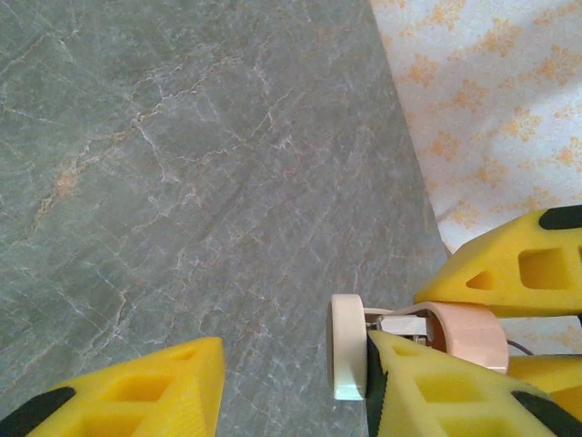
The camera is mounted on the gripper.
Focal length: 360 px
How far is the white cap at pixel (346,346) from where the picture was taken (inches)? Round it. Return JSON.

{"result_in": 3}

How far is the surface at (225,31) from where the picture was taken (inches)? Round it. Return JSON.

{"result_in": 12}

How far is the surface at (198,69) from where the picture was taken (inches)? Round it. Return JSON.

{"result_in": 11}

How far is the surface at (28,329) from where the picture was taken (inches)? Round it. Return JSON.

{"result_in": 7}

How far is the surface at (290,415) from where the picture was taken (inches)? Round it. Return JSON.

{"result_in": 12}

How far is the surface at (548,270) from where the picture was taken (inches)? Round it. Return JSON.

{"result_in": 4}

